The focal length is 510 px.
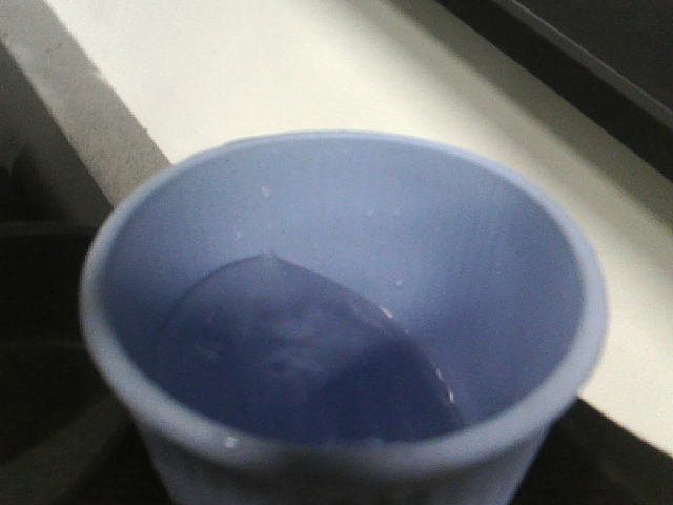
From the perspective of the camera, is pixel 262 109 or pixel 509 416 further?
pixel 262 109

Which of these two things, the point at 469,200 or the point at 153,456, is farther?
the point at 469,200

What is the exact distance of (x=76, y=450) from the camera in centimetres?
6.6

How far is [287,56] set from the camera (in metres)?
0.465

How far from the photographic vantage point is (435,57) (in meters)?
0.382

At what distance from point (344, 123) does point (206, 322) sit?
0.357 metres

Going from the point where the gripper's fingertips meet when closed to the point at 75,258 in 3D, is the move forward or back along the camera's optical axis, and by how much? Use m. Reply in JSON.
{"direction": "forward", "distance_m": 0.122}

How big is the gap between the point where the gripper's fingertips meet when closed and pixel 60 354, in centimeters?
15.5

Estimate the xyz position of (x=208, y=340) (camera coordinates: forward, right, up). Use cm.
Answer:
(9.9, -2.5, -1.9)

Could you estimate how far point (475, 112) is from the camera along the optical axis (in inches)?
14.53

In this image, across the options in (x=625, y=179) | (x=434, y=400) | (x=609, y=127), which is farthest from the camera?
(x=625, y=179)

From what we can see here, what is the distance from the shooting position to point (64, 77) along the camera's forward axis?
1.953 ft

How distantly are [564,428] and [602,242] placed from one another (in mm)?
295

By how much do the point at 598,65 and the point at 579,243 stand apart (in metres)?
0.093

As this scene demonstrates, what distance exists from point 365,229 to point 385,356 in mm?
27

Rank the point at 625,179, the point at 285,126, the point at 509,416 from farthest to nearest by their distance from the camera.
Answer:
the point at 285,126 → the point at 625,179 → the point at 509,416

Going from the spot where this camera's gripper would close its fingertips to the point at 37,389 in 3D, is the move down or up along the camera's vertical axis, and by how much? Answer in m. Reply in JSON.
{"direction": "down", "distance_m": 0.026}

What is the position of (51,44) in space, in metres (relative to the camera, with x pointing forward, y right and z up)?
(0.632, -0.352, 0.239)

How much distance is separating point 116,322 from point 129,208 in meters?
0.022

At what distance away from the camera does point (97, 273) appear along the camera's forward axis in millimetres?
75

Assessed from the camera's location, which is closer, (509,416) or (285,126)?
(509,416)

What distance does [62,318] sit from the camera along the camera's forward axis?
0.740 feet

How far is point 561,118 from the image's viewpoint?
0.337 metres

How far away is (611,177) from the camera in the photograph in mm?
324

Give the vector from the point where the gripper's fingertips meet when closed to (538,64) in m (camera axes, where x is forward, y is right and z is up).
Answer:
(0.163, 0.106, 0.127)

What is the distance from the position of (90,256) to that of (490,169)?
7.3cm

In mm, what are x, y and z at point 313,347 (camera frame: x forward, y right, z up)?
(106, -6, -22)
